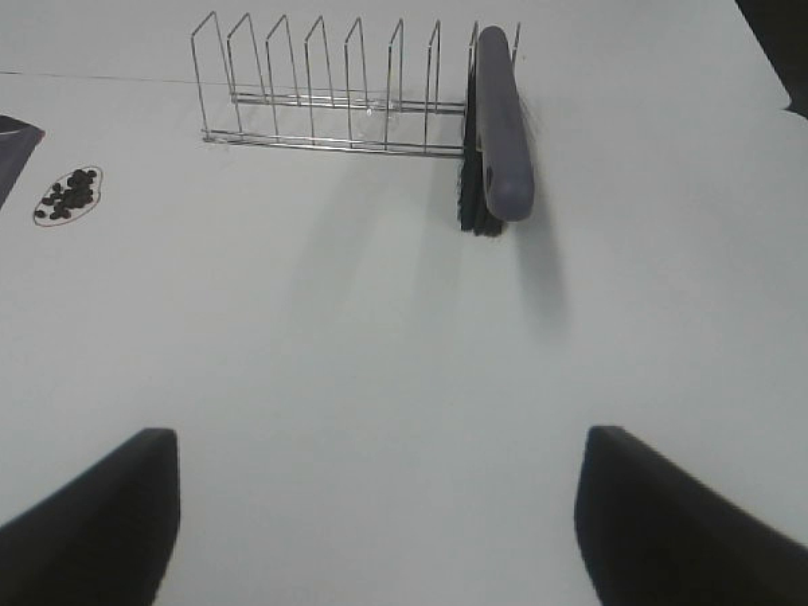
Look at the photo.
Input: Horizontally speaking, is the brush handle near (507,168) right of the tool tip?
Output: yep
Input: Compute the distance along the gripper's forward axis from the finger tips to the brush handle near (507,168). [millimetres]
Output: 291
